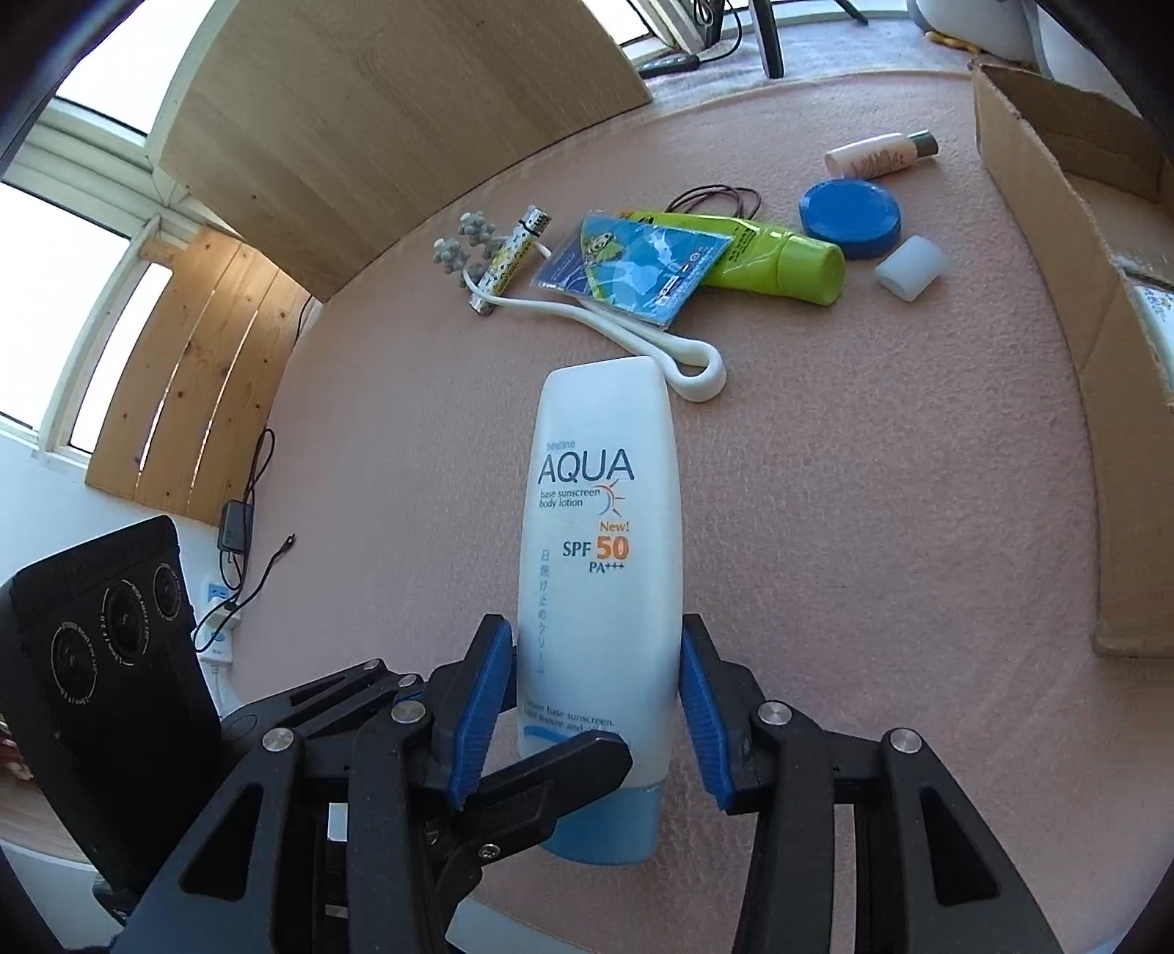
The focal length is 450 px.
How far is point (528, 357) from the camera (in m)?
0.246
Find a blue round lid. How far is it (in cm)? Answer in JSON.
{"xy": [850, 213], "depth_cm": 14.6}
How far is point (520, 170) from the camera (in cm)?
34.0
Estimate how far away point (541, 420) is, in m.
0.124
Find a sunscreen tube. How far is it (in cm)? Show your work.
Position in the image: (601, 528)
Edge pixels: (518, 610), (682, 610)
Size in pixels = 682 - 518 = 164 px
Real size ≈ 4.2 cm
Depth = focal length × real size / size in pixels = 450 × 4.2 / 164 = 11.5 cm
